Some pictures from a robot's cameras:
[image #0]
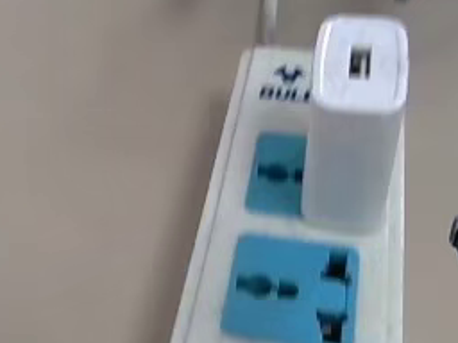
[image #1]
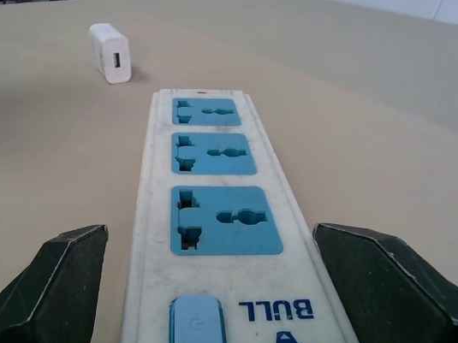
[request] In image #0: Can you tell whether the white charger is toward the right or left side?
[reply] right
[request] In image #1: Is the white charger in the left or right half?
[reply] left
